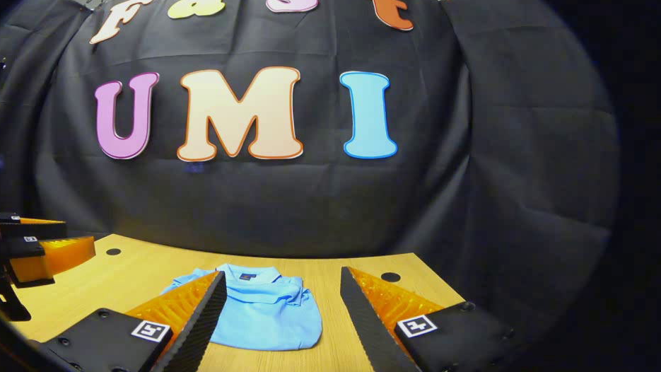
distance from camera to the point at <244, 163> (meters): 0.57
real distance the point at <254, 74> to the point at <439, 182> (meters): 0.72
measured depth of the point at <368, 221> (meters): 0.68
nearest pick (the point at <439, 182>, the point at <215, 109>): point at <215, 109>
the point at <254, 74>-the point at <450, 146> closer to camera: point at <254, 74>
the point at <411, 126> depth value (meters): 0.67
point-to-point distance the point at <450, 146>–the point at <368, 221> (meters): 0.42
